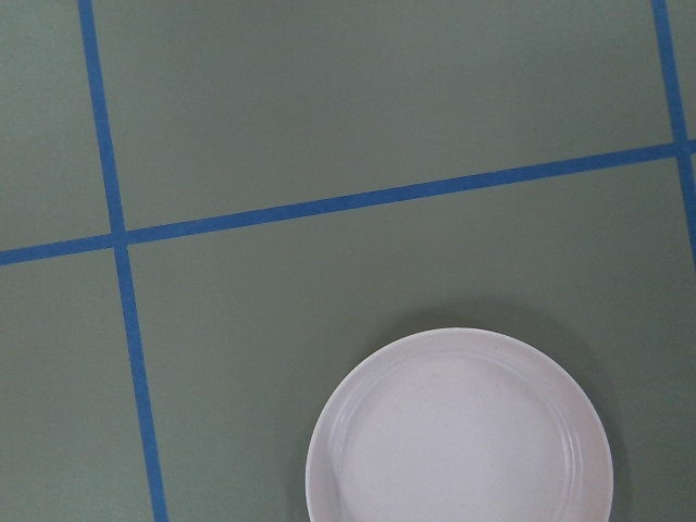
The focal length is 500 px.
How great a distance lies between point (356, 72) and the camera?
0.356m

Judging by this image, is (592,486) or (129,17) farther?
(129,17)

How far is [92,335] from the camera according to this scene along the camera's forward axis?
1.184 feet

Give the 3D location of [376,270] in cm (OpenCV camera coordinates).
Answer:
(2.0, 0.5, 35.5)

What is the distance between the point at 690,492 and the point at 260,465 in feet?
0.984

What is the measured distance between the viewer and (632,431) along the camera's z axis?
349mm

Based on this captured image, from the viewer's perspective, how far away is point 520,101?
1.157 ft

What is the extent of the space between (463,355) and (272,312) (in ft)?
0.445

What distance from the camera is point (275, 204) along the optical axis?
0.358 meters

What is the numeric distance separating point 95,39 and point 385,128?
0.718ft

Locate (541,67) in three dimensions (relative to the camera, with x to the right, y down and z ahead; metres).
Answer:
(0.135, -0.137, 0.352)

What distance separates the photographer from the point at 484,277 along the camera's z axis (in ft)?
1.158

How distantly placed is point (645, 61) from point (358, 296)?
0.259 m

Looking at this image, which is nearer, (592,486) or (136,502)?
(592,486)

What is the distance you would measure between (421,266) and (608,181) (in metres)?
0.143

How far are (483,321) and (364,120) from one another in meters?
0.164

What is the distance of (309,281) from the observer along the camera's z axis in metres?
0.357

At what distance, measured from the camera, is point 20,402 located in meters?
0.362

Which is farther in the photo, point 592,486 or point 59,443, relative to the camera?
point 59,443

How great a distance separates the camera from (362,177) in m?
0.356

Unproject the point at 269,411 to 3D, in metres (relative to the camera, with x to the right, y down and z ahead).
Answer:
(-0.056, 0.105, 0.357)
